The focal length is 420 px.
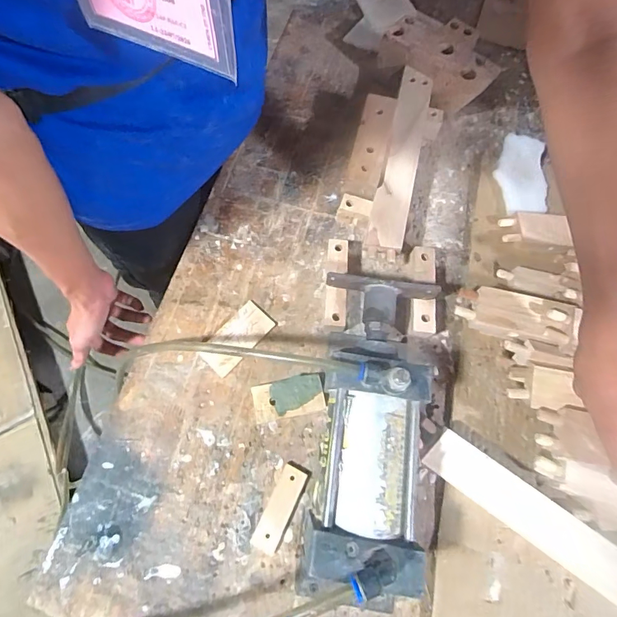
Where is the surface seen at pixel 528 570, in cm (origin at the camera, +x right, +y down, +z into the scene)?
(21.9, 25.8, 47.6)

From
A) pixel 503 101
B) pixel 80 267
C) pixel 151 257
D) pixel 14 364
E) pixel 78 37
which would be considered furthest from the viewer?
pixel 14 364

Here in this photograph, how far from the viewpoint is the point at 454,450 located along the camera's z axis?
467 millimetres

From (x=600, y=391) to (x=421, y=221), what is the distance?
0.29 metres

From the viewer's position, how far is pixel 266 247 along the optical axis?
0.55 meters

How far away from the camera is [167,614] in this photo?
1.462ft

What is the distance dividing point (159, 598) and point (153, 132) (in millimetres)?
453

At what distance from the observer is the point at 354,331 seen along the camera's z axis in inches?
21.03

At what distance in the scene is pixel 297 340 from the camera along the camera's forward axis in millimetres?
523

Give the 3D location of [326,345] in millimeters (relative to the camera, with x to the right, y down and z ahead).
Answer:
(19, 41, 521)

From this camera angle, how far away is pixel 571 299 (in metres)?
0.50

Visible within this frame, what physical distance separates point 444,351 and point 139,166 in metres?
0.41

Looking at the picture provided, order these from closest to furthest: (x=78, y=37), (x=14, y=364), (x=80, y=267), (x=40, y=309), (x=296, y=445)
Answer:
1. (x=78, y=37)
2. (x=80, y=267)
3. (x=296, y=445)
4. (x=14, y=364)
5. (x=40, y=309)

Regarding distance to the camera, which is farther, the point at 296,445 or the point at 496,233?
the point at 496,233

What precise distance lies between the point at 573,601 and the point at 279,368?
1.200 feet

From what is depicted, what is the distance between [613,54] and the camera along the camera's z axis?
22.3cm

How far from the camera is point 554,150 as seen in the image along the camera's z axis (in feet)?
0.95

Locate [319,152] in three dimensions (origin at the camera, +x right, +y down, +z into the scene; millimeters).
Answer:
(16, -234, 598)

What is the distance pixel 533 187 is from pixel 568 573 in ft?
1.47

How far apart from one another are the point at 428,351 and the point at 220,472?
0.28 meters

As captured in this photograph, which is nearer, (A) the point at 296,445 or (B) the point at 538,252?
(A) the point at 296,445

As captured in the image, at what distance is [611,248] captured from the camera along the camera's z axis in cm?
31.3

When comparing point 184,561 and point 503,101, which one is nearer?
point 184,561
